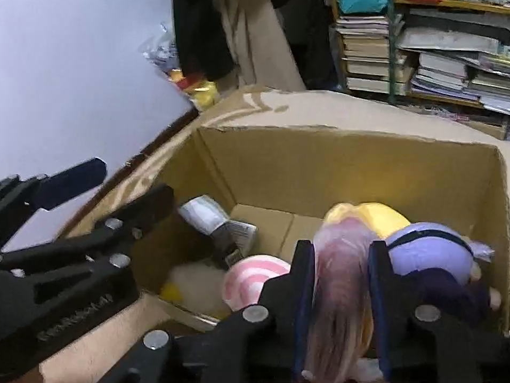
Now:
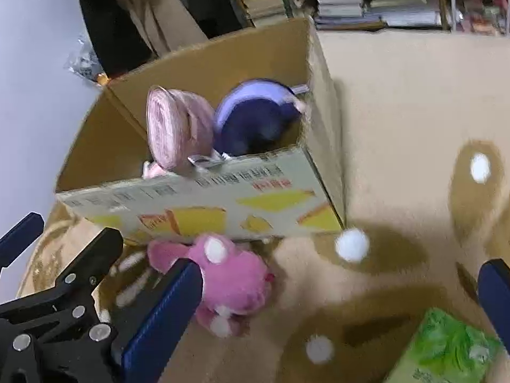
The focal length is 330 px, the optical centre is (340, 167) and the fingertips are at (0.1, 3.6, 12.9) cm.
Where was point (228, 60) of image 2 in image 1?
[378, 161]
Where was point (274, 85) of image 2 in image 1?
[460, 248]
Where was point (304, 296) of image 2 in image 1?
out of view
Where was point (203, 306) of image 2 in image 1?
out of view
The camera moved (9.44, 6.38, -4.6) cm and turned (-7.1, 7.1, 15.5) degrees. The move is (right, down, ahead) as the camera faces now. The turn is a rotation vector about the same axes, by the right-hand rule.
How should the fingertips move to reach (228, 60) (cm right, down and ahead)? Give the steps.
Match in image 1: (378, 161)
Lens distortion: too large to triangulate
Depth ≈ 28.5 cm
Right of the camera ≈ -10.4 cm
Down from the camera ≈ -10.0 cm
From the fingertips = (right, down, depth) - fingertips = (-10.4, -10.0, 28.5) - (0.1, 3.6, 12.9) = (-10.5, -13.6, 15.6) cm
Is that point where the fingertips would close? no
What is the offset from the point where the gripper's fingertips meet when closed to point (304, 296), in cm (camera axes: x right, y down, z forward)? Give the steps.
Match in image 1: out of view, so can't triangulate
Depth ≈ 23.9 cm
Right of the camera ≈ -2.7 cm
Down from the camera ≈ 9.9 cm
From the fingertips = (right, down, depth) - fingertips = (-2.7, 9.9, 23.9) - (0.1, 3.6, 12.9) = (-2.8, 6.3, 11.0) cm
Is that point where the fingertips would close? no
